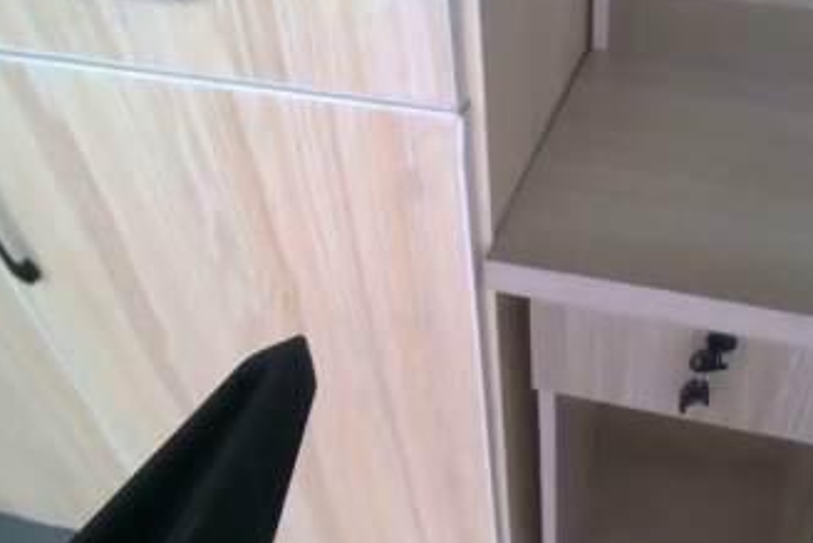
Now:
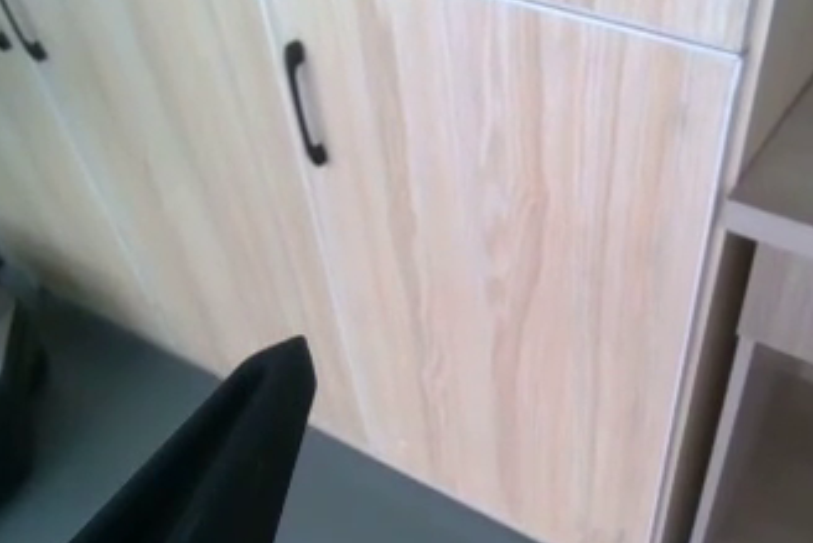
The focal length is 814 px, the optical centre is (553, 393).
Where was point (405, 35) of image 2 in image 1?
[86, 132]
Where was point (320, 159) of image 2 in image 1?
[31, 276]
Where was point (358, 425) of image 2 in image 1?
hidden
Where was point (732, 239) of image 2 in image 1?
[502, 299]
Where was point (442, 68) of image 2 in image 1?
[139, 162]
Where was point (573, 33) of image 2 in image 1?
[274, 110]
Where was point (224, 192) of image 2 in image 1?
out of view
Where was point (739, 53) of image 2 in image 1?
[458, 110]
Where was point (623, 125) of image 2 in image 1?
[356, 199]
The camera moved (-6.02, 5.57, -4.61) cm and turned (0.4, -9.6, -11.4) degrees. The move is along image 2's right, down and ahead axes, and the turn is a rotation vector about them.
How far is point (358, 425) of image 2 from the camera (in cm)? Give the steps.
Same point in image 1: hidden, so can't triangulate
Depth by eye: about 103.3 cm
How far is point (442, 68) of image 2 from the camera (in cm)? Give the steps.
Same point in image 1: (139, 162)
Lens distortion: small
With the camera's turn undone = (139, 162) rotated by (-0.4, 9.6, 11.4) degrees = (347, 123)
Shift in x = 347 - 442 = -95 px
Pixels from centre = 347 - 553 = -206 px
Depth = (focal length * move right - pixels from centre * move ahead) / shift = (814 * (-6.02) - (-206) * (-4.61)) / (-95) = (-4900.28 - 949.66) / (-95) = -5849.94 / (-95) = 61.6 cm
